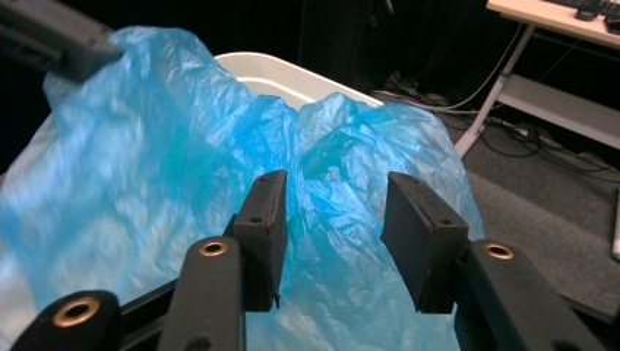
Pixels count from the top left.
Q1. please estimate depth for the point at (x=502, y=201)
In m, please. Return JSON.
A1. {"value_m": 1.44}

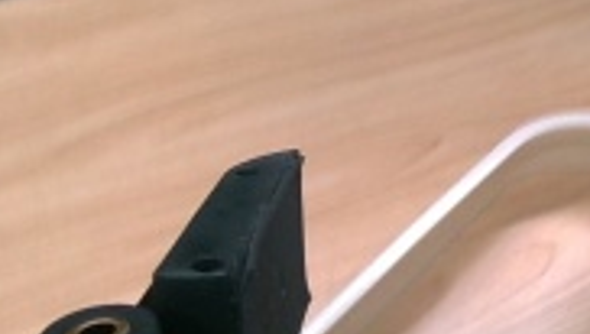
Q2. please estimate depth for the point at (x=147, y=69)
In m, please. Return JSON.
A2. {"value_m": 0.33}

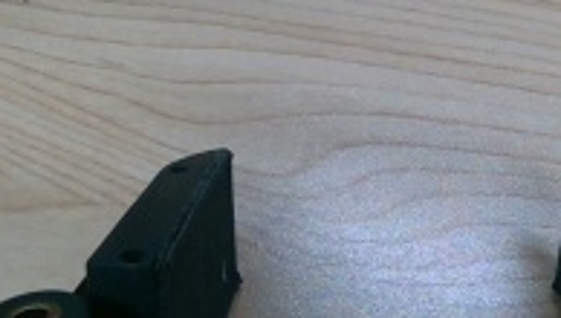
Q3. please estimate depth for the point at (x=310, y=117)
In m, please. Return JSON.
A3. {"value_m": 0.13}

